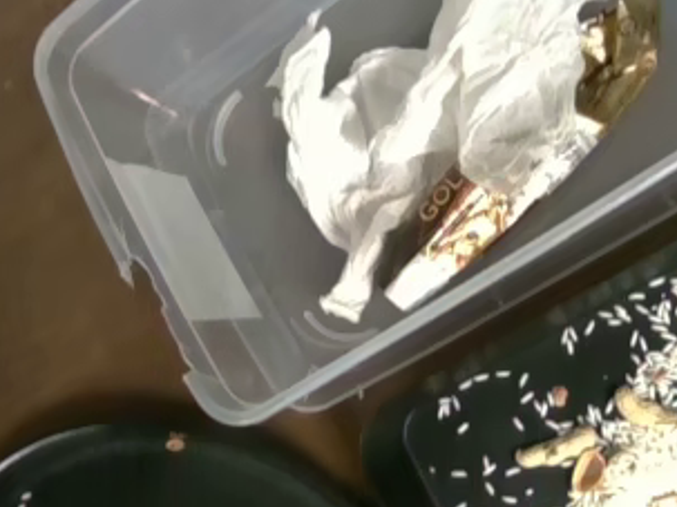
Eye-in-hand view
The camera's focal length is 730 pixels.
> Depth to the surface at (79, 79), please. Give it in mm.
about 316 millimeters
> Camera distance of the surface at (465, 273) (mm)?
about 332 millimeters
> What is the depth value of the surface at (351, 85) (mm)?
about 345 millimeters
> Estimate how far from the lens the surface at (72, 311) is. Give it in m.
about 0.416 meters
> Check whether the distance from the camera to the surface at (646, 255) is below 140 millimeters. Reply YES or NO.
NO
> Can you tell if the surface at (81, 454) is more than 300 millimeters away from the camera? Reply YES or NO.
YES
